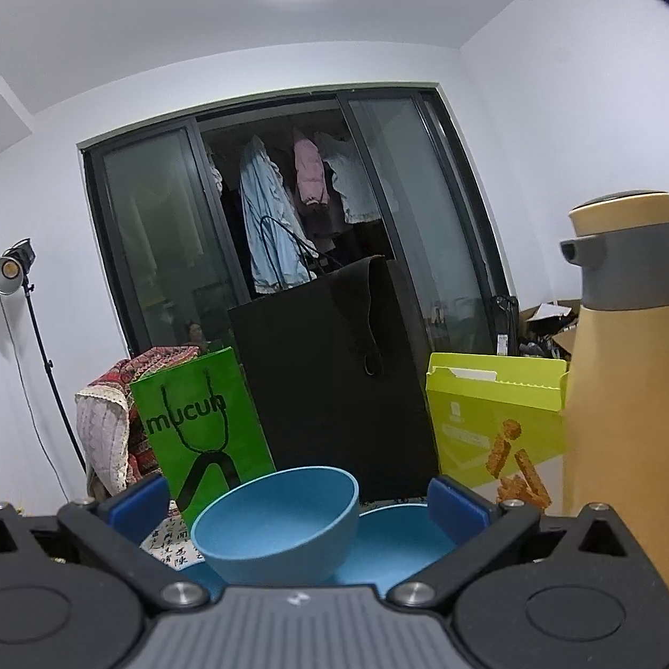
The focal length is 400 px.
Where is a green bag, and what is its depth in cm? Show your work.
Position in the image: (197, 409)
Opposite edges: (155, 456), (257, 417)
Size in the image = √((257 - 155)² + (456 - 417)²) = 109 px
Actual size ≈ 17.6 cm
Distance from the camera = focal length · actual size / size in the image = 400 · 17.6 / 109 = 64.6 cm
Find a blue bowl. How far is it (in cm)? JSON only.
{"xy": [288, 526], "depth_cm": 39.3}
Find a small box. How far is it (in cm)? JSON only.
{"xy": [495, 409], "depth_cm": 37.5}
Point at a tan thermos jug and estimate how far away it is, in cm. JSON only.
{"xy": [637, 416], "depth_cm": 16.8}
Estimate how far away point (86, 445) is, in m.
1.117
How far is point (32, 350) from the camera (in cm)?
164.6
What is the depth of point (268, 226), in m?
2.583
